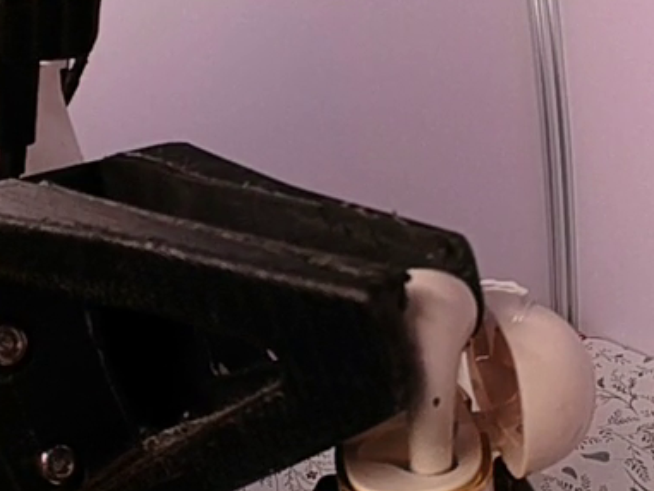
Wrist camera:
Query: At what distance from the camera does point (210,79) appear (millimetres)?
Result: 627 mm
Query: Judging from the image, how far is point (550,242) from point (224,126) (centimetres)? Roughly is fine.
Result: 51 cm
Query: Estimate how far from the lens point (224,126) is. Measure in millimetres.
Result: 643 mm
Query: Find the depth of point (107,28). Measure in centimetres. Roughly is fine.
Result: 58 cm
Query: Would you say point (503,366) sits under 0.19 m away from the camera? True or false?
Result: True
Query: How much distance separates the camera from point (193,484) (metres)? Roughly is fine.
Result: 0.08 m
